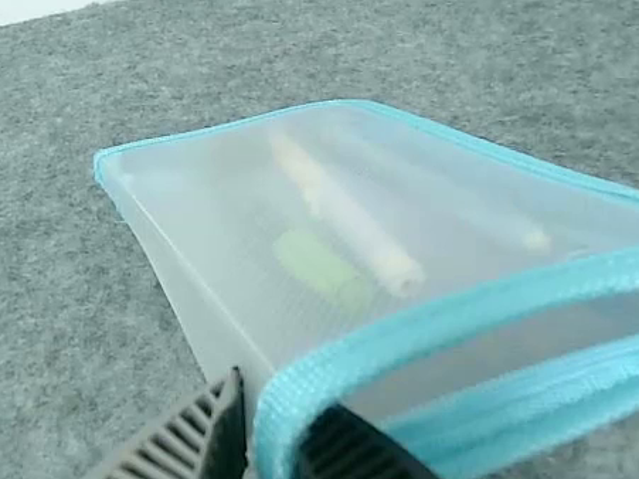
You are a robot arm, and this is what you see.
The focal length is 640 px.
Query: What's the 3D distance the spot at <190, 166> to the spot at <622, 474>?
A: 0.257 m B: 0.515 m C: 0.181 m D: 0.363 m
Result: C
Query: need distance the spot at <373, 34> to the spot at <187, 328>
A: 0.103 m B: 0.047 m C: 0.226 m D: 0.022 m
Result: C
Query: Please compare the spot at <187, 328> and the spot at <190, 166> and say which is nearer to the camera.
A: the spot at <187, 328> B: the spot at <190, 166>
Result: A
